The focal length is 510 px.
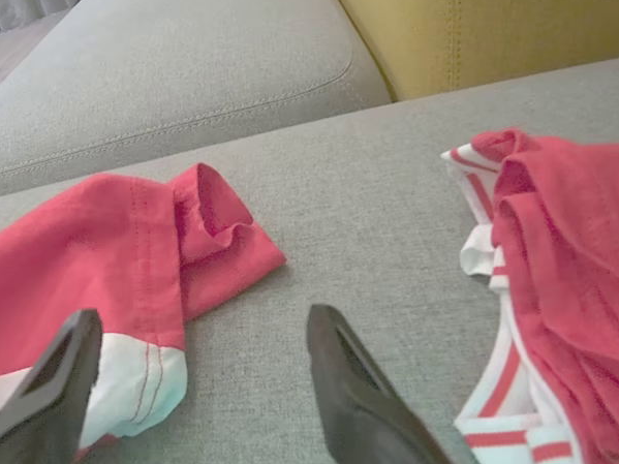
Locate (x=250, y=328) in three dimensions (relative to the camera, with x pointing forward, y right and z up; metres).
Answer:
(0.196, -0.023, -0.037)

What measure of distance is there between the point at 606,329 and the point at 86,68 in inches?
24.80

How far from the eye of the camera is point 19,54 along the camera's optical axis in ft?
8.579

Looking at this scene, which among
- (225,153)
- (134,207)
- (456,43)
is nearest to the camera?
(134,207)

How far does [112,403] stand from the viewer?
145 mm

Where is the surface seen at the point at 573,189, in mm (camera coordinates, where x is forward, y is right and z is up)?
(169, 75, 12)

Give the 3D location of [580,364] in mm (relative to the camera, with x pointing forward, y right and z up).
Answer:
(151, 71, -36)

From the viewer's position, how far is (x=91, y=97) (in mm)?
552

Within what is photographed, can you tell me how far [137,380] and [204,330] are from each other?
0.159ft

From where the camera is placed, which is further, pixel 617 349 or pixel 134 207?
pixel 134 207

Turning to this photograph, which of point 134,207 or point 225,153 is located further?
point 225,153

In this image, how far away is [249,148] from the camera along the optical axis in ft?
1.132

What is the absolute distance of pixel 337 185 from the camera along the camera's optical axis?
272 millimetres

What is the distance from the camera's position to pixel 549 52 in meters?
0.460

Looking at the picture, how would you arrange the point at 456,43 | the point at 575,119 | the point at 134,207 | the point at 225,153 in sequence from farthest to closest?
the point at 456,43 > the point at 225,153 > the point at 575,119 > the point at 134,207

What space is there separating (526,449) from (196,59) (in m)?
0.527

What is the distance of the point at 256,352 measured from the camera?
0.609 feet

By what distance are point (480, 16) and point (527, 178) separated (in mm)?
313

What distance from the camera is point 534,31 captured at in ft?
1.480

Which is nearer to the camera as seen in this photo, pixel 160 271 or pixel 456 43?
pixel 160 271

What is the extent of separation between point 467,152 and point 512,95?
150mm

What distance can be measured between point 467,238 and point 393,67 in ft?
1.276

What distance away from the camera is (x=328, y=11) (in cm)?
66.5
